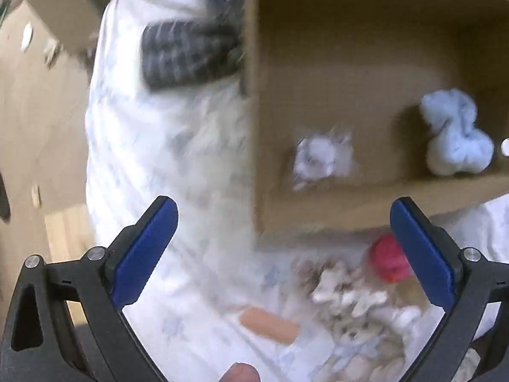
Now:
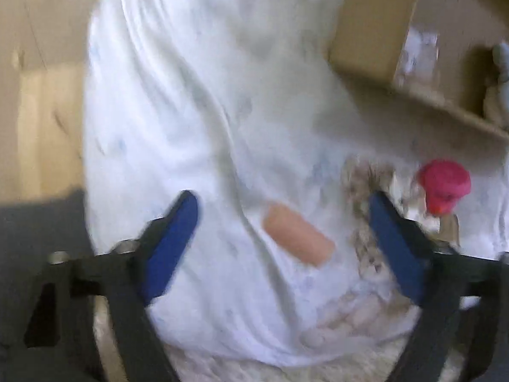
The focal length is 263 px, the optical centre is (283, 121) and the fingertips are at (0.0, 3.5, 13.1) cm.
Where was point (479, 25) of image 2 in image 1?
[397, 89]
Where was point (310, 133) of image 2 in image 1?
[256, 252]
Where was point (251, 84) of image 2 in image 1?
[203, 228]
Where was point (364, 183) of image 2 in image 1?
[310, 279]
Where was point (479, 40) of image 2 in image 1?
[402, 104]
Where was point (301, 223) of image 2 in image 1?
[269, 316]
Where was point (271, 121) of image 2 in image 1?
[224, 250]
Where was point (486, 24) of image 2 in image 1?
[405, 84]
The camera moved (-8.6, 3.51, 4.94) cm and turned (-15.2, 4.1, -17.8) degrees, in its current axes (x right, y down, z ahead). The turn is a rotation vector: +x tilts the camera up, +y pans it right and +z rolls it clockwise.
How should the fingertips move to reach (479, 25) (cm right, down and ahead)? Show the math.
Same point in image 1: (397, 89)
Lens distortion: too large to triangulate
Depth: about 20.4 cm
Right of the camera: about 20.4 cm
Down from the camera: about -10.0 cm
Offset = (right, down, depth) - fingertips = (20.4, -10.0, 20.4) - (0.0, 3.5, 13.1) = (20.4, -13.5, 7.3) cm
Between the fingers? no
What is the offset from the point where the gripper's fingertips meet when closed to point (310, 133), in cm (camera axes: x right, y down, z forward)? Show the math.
Same point in image 1: (256, 252)
Lens distortion: too large to triangulate
Depth: about 18.4 cm
Right of the camera = (x - centre x) * depth / focal length = (310 - 283) * 18.4 / 263 = 1.9 cm
Down from the camera = (y - centre y) * depth / focal length = (133 - 121) * 18.4 / 263 = 0.8 cm
Offset = (right, down, depth) - fingertips = (1.9, 0.8, 18.4) - (0.0, 3.5, 13.1) = (1.9, -2.7, 5.3) cm
Between the fingers? no
